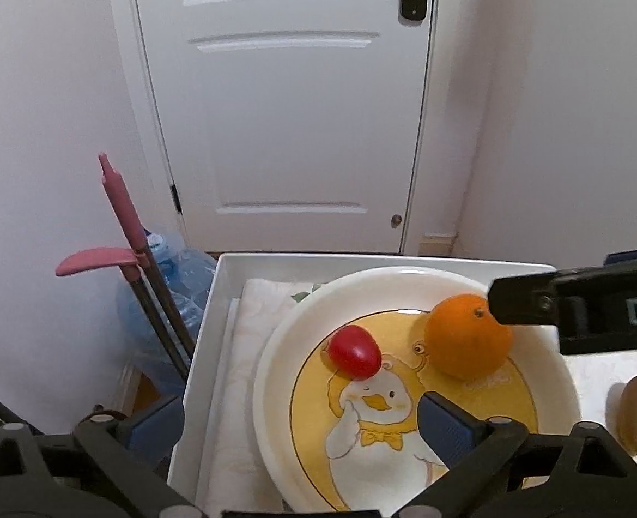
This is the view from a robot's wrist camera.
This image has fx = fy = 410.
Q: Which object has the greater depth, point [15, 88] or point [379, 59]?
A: point [379, 59]
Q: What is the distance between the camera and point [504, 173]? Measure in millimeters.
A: about 976 millimetres
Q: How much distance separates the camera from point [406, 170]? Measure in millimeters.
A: about 1214 millimetres
